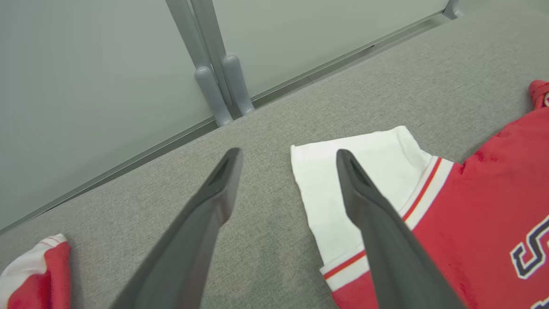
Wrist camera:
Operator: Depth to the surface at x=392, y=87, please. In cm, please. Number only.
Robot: 29.7
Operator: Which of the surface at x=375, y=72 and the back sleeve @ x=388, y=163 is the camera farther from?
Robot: surface at x=375, y=72
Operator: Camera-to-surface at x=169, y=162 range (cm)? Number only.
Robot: 25.8
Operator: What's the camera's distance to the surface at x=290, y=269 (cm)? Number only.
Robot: 19.0
